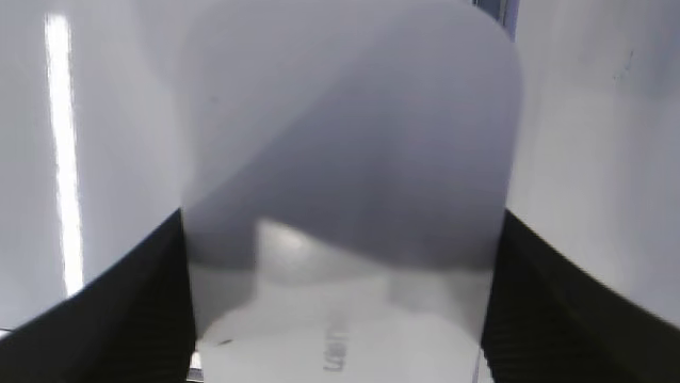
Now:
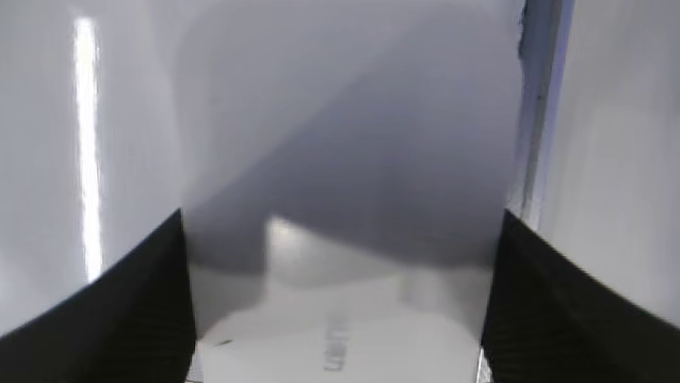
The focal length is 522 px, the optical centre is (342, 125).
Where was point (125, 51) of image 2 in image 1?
[100, 48]
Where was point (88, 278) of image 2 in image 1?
[65, 282]
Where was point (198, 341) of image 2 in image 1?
on the gripper
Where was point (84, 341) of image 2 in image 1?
on the gripper
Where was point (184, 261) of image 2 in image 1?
on the gripper
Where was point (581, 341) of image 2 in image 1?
on the gripper
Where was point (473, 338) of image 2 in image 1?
moved
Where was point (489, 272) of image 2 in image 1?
on the gripper
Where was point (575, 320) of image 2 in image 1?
on the gripper
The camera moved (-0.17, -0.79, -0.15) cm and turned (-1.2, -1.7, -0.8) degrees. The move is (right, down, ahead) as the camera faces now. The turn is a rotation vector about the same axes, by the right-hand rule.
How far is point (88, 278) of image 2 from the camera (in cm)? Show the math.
Match in image 1: (65, 282)
Lens distortion: small
Corrected for the turn = (65, 282) rotated by (1.2, 1.7, 0.8) degrees = (84, 264)
Shift in y = 264 − 278 = -14 px
Pixels from centre = 264 − 125 = 139 px
Depth = (focal length × move down − pixels from centre × move ahead) / shift = (522 × (-0.79) − 139 × (-0.15)) / (-14) = (-412.38 − (-20.85)) / (-14) = -391.53 / (-14) = 28.0 cm
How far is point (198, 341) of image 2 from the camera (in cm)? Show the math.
Match in image 1: it moves with the camera, so can't triangulate
Depth ≈ 10.9 cm
